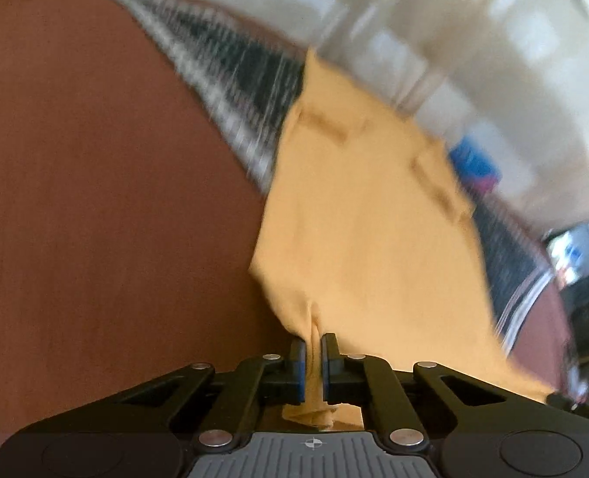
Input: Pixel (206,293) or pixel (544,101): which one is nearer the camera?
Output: pixel (206,293)
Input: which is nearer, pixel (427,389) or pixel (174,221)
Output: pixel (427,389)
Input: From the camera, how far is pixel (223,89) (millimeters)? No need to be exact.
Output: about 329 millimeters
